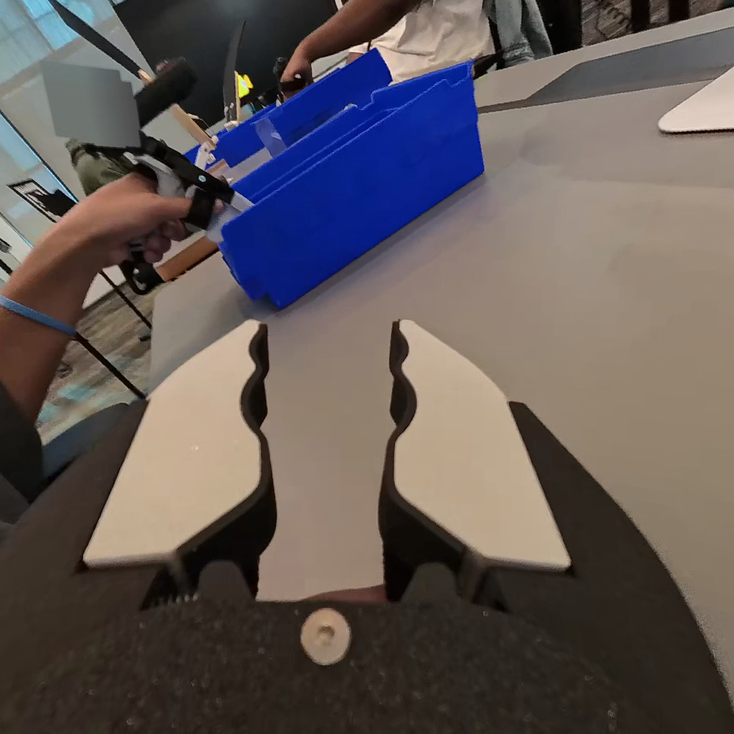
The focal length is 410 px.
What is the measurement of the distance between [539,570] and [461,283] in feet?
0.869

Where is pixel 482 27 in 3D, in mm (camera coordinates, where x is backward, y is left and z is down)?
(-1162, -322, -968)

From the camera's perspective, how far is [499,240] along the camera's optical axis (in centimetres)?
33.1

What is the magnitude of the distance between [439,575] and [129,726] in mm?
41

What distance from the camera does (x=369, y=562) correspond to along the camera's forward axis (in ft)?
0.594

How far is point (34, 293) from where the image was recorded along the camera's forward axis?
334 millimetres

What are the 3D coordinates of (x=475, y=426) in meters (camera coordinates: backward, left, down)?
(-0.088, -0.022, 0.012)

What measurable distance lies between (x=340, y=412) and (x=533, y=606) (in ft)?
0.673

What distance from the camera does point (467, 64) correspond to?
37.9 centimetres

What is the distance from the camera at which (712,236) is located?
0.238 m

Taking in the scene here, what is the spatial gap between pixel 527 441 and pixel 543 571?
27 millimetres

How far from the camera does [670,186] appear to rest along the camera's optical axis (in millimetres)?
287

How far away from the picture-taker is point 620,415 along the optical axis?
184 mm

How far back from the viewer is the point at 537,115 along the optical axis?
500mm

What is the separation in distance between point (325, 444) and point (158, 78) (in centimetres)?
38.1

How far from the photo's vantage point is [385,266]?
0.383m

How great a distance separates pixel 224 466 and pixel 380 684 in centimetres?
4.3

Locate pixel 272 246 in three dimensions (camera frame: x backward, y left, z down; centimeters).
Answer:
(-37.1, 9.0, -11.4)
